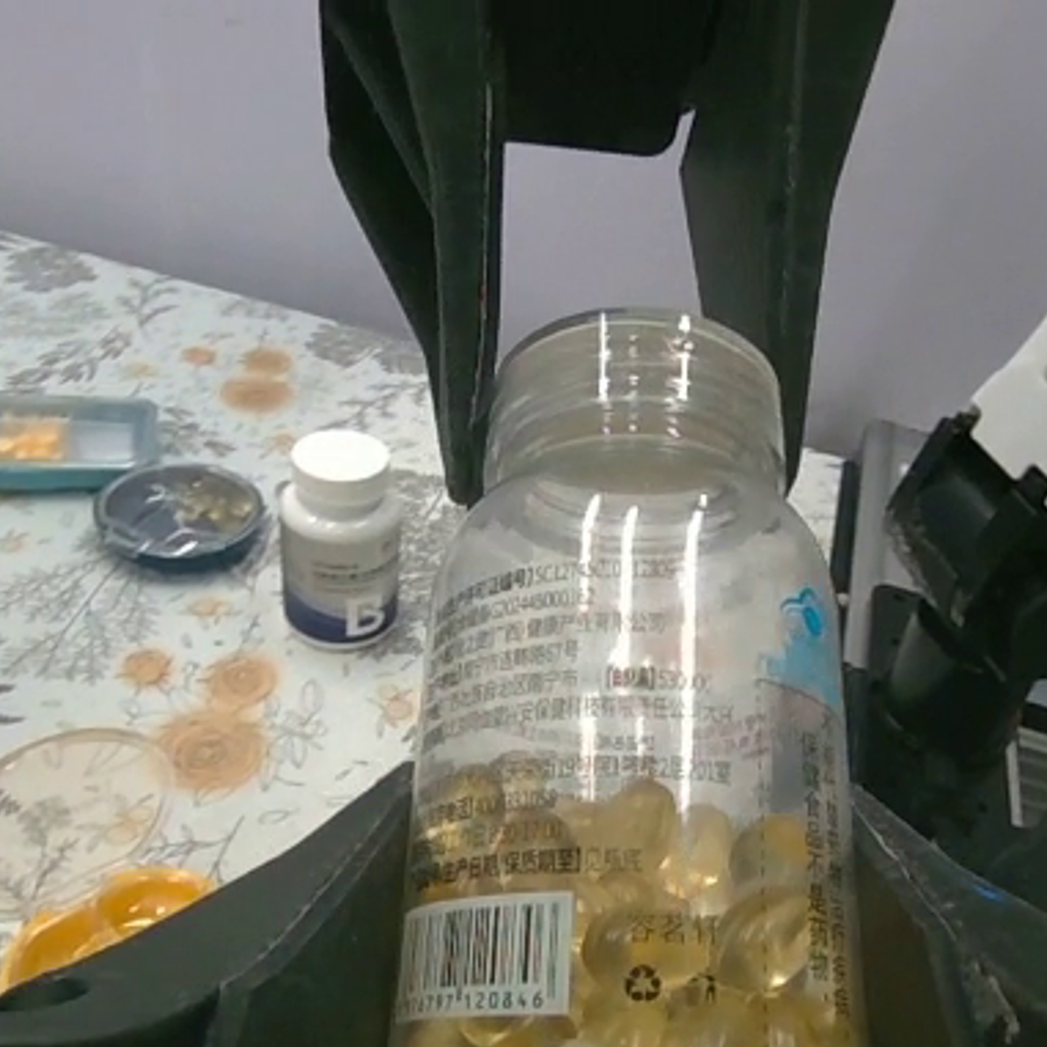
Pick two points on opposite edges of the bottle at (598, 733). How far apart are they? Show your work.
True span: about 4.6 cm
Endpoints: (417, 729), (846, 740)
Apparent span = sqrt((846 - 417)^2 + (740 - 729)^2) = 429 px
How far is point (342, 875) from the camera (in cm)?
10.4
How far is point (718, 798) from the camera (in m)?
0.102
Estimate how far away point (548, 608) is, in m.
0.108
